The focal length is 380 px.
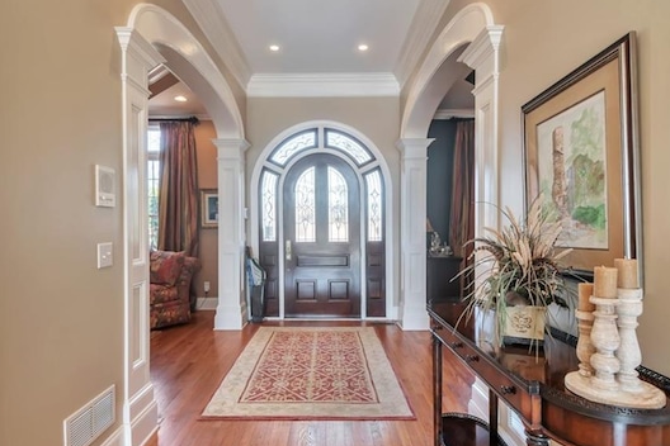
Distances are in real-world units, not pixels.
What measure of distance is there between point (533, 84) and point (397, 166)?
318 centimetres

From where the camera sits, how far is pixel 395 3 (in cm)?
339

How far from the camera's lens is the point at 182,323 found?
4919 mm

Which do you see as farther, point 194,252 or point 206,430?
point 194,252

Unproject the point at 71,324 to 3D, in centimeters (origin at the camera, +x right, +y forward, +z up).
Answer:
(-116, 160, -45)

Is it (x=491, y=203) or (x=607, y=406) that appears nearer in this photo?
(x=607, y=406)

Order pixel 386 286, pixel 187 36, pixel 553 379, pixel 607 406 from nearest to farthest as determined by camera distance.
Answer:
pixel 607 406, pixel 553 379, pixel 187 36, pixel 386 286

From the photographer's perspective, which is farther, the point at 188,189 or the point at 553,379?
the point at 188,189

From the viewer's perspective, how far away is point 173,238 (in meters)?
5.74

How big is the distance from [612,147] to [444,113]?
4.92 metres

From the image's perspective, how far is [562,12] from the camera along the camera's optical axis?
65.0 inches

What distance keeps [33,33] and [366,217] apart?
4.13 m

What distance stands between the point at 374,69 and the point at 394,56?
389 millimetres

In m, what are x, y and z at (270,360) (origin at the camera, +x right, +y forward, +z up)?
(-0.61, 3.52, -1.31)

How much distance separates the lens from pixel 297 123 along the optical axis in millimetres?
5001

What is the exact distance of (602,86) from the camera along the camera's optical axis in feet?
4.55

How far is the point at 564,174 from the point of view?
1606 mm

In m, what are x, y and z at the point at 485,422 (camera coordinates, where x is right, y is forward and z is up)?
(0.81, 2.06, -1.08)

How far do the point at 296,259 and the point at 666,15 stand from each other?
4.41 meters

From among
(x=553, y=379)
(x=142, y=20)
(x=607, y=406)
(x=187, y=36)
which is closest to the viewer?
(x=607, y=406)

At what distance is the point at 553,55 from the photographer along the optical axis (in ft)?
5.63

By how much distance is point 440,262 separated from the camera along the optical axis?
5013 mm

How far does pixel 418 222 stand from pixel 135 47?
350 cm
